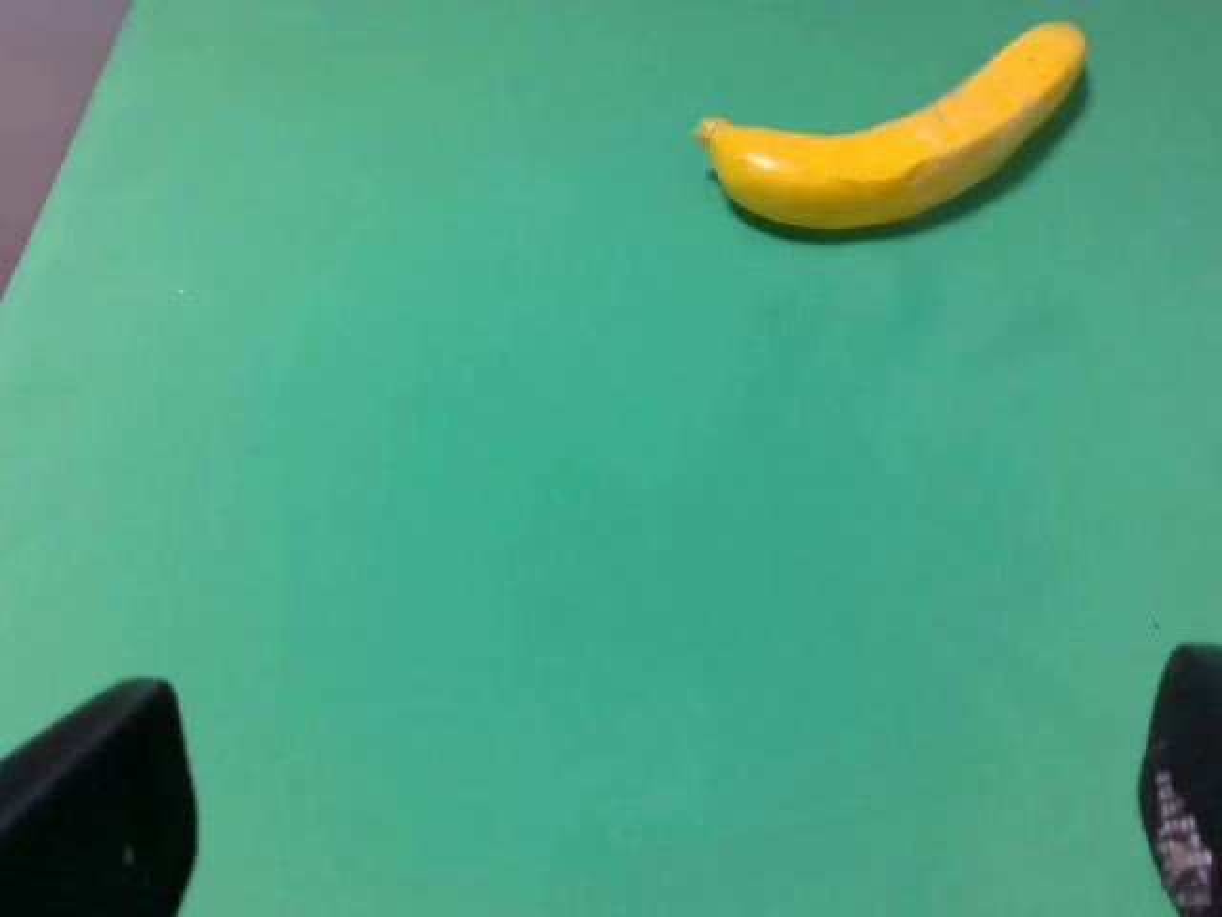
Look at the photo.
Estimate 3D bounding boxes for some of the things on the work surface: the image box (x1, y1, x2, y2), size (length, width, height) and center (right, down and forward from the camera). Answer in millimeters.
1. yellow banana: [695, 23, 1086, 229]; [170, 63, 31]; [125, -128, 476] mm

